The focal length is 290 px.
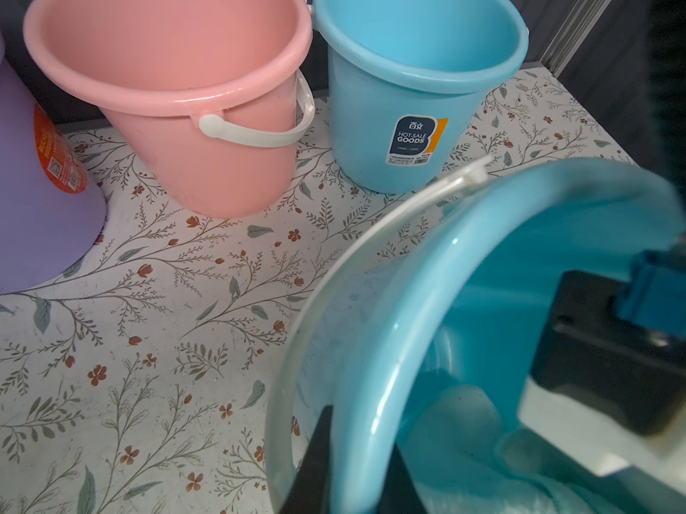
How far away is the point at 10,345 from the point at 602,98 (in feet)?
3.174

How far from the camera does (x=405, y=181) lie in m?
0.374

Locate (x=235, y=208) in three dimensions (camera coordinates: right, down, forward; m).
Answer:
(-0.127, -0.053, 0.346)

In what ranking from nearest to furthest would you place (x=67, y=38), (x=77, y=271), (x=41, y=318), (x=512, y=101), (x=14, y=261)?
(x=67, y=38) → (x=14, y=261) → (x=41, y=318) → (x=77, y=271) → (x=512, y=101)

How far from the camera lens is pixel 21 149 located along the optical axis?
9.43 inches

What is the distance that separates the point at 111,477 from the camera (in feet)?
0.823

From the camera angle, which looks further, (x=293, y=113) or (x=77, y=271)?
(x=77, y=271)

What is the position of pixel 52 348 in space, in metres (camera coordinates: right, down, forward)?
(-0.286, 0.085, 0.290)

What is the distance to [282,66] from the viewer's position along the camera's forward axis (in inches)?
8.83

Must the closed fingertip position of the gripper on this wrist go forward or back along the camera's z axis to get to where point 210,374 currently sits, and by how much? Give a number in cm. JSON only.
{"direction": "forward", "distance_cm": 19.6}

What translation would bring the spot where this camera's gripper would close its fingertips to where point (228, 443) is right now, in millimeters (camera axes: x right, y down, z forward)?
(-107, 110, 172)

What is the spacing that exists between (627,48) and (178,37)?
0.739m

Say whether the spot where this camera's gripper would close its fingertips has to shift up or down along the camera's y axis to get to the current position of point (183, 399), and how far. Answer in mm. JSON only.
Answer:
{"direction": "down", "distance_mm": 78}

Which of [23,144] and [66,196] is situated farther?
[66,196]

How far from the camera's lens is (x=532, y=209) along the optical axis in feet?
0.252

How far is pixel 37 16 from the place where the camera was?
0.724 ft

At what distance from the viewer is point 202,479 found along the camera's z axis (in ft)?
0.835

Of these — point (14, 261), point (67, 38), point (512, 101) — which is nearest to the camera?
point (67, 38)

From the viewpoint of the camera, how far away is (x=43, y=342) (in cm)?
29.2

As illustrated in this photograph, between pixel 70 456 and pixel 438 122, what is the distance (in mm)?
441

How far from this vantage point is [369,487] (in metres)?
0.063

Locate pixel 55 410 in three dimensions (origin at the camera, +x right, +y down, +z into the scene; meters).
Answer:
(-0.262, 0.131, 0.269)

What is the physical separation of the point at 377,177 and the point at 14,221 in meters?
0.351

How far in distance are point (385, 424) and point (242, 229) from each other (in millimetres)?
338

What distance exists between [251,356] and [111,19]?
1.070 feet

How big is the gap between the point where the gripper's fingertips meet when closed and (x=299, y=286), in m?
0.251

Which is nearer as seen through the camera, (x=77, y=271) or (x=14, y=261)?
(x=14, y=261)
